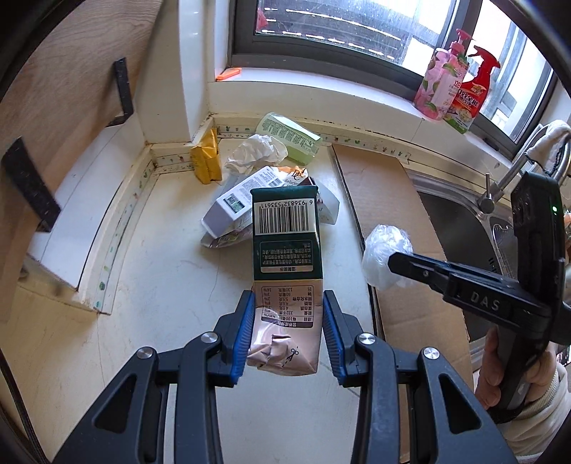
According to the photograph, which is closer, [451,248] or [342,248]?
[342,248]

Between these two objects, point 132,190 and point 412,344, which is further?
point 132,190

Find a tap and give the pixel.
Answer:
[500,186]

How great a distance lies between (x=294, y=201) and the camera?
0.389ft

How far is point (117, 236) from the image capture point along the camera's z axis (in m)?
0.244

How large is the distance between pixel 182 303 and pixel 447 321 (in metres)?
0.355

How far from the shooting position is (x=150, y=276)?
235mm

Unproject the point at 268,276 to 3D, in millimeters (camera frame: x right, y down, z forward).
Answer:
(-9, 19, 119)

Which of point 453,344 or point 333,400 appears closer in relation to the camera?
point 333,400

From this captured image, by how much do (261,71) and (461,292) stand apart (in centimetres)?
48.3

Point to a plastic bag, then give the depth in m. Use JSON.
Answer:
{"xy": [385, 255], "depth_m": 0.184}

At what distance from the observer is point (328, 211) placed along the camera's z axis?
0.869ft

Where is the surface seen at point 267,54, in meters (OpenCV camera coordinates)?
(-0.037, -0.424, 0.360)

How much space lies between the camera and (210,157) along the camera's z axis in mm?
287

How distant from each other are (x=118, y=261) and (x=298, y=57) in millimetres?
519

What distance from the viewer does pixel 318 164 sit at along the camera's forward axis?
1.231 feet

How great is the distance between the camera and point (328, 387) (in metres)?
0.197

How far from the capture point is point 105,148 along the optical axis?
0.653ft

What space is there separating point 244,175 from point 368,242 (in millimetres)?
215
